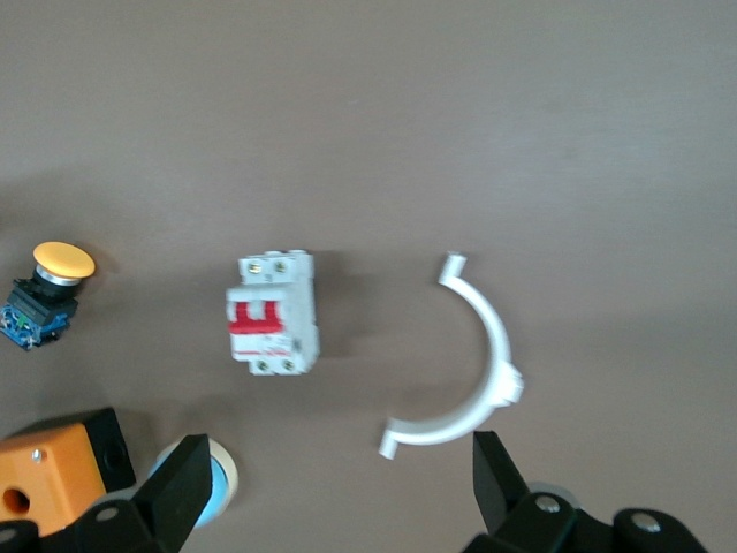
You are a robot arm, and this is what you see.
* **small white curved clip (x, y):** 502,383
* **orange-capped button pixel:** 46,288
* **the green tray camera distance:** Green tray not visible.
* **pixel 273,82 depth (from camera):** 305 millimetres.
* **depth to pixel 252,519:** 352 millimetres.
